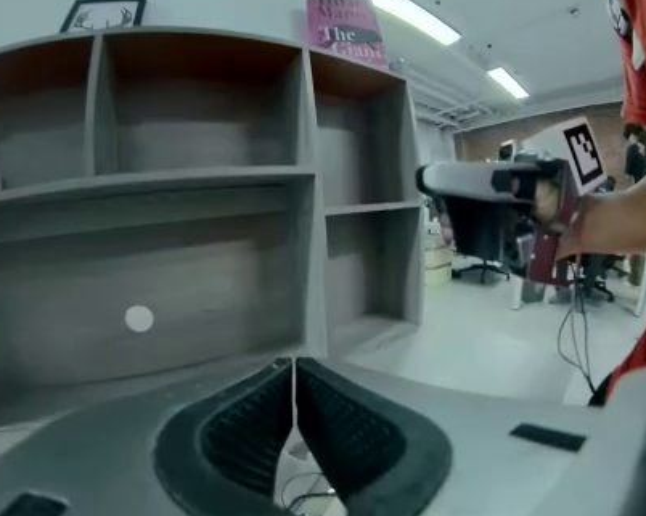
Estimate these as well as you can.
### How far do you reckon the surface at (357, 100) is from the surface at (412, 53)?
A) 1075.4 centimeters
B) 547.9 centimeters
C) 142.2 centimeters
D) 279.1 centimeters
D)

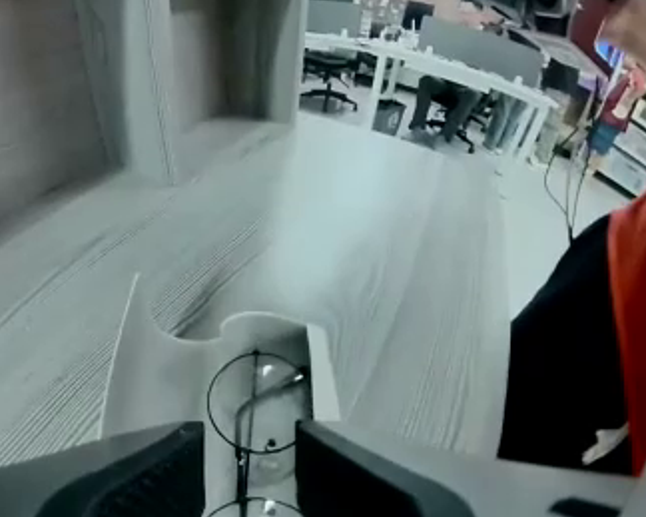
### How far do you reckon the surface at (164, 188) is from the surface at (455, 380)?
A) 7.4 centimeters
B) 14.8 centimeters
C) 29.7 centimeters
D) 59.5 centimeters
C)

